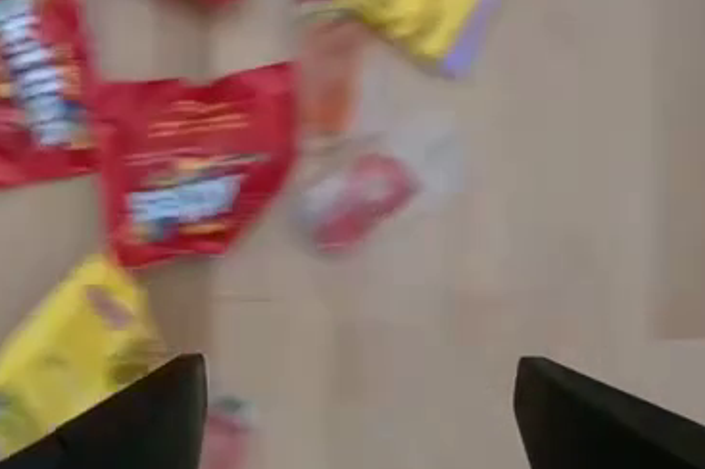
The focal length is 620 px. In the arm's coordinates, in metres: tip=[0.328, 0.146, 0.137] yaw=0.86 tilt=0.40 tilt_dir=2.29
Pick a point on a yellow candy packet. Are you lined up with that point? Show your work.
Yellow candy packet: pixel (81, 348)
Spot straight below the gripper: (308, 326)
Gap right in the image: about -0.083 m
Gap up in the image: about -0.008 m
Image right, in the arm's axes = (cos(yaw), sin(yaw)) = (cos(0.86), sin(0.86)) = (0.652, 0.758)
Image up, in the arm's axes = (-sin(yaw), cos(yaw)) = (-0.758, 0.652)
Move = gap right * image right + gap up * image up = -0.083 * (0.652, 0.758) + (-0.008) * (-0.758, 0.652) = (-0.048, -0.068) m
New position = tip + move = (0.328, 0.146) + (-0.048, -0.068) = (0.280, 0.078) m
Distance to move = sqrt((-0.048)^2 + (-0.068)^2) = 0.083 m
Lined up (within 0.02 m)? 0.083 >= 0.02, so no
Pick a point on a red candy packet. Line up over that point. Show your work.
Red candy packet: pixel (4, 41)
Spot straight below the gripper: (308, 326)
Gap right in the image: about -0.113 m
Gap up in the image: about 0.103 m
Image right, in the arm's axes = (cos(yaw), sin(yaw)) = (cos(0.86), sin(0.86)) = (0.652, 0.758)
Image up, in the arm's axes = (-sin(yaw), cos(yaw)) = (-0.758, 0.652)
Move = gap right * image right + gap up * image up = -0.113 * (0.652, 0.758) + 0.103 * (-0.758, 0.652) = (-0.152, -0.018) m
New position = tip + move = (0.328, 0.146) + (-0.152, -0.018) = (0.176, 0.128) m
Distance to move = sqrt((-0.152)^2 + (-0.018)^2) = 0.153 m
Lined up before the move (within 0.02 m)? 0.153 >= 0.02, so no
